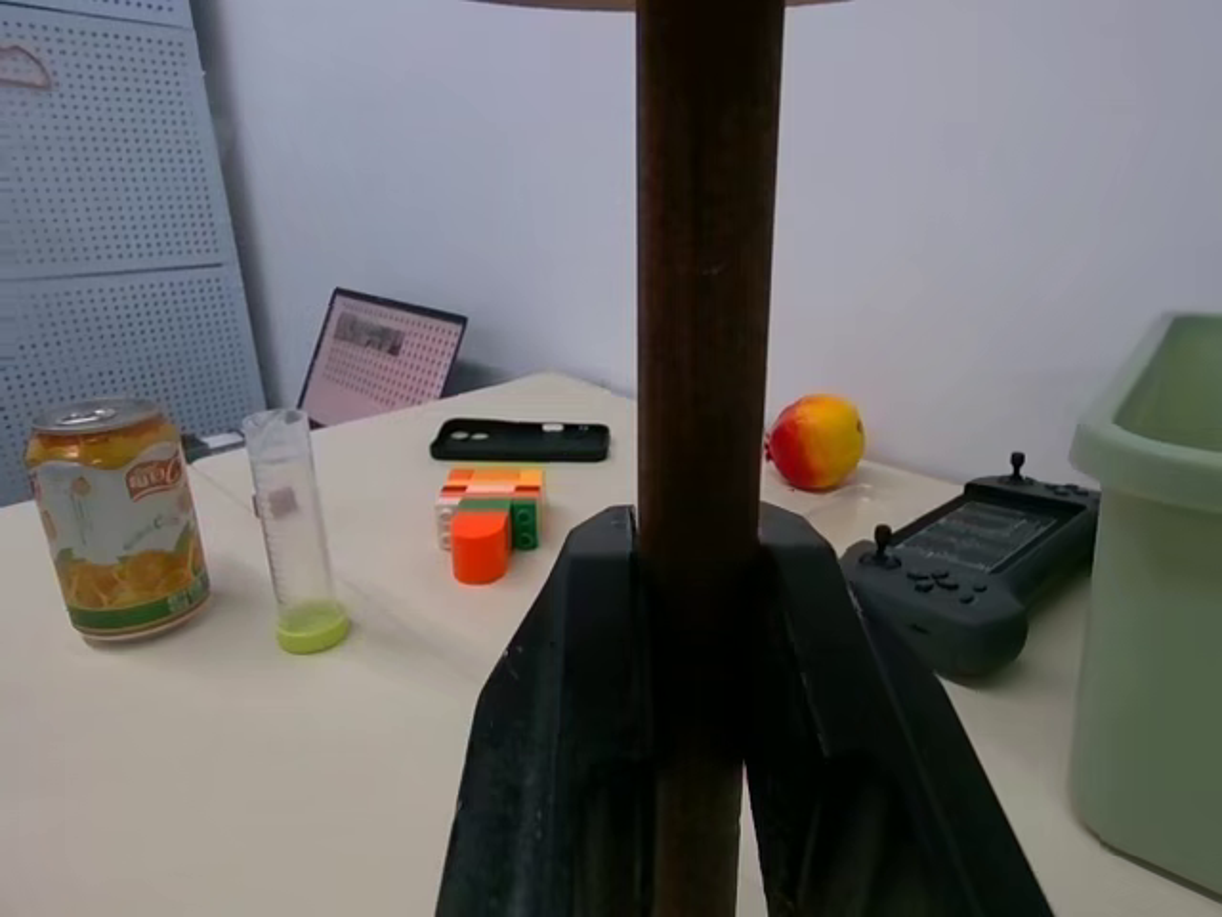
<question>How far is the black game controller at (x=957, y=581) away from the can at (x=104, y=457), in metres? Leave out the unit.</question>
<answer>0.410</answer>
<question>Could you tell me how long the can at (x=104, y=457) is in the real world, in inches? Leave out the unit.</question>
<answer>4.9</answer>
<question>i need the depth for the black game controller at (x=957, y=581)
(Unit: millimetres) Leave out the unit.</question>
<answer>351</answer>
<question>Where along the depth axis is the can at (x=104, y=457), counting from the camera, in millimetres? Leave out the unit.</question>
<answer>360</answer>
